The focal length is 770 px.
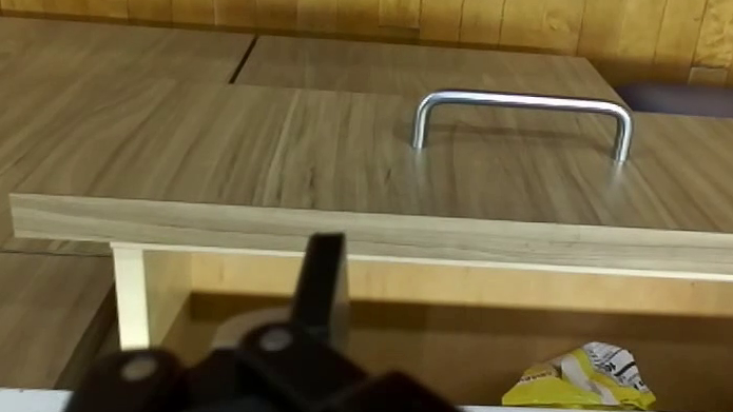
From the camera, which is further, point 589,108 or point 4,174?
point 4,174

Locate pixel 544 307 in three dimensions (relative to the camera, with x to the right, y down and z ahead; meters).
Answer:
(0.105, 0.059, 0.450)

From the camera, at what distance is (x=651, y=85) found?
1.072 metres

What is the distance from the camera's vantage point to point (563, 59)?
1006mm

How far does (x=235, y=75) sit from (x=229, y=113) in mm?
450

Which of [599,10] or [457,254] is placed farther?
[599,10]

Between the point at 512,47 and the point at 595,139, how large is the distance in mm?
739

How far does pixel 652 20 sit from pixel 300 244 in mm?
930

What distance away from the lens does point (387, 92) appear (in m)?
0.818

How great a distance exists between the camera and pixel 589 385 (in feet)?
1.445

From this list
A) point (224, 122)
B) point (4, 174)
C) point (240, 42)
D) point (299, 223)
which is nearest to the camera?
point (299, 223)

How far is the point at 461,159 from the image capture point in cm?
37.6

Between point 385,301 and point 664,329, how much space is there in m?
0.168

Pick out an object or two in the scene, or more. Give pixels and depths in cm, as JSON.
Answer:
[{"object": "crumpled yellow packet", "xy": [579, 376], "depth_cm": 44.8}, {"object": "open drawer", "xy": [509, 187], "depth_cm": 35.1}]

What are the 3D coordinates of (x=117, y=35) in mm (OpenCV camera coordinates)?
(-302, -209, 955)

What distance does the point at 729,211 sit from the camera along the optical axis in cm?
33.9

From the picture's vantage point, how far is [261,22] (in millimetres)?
1109

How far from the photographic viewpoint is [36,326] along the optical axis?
41.9cm
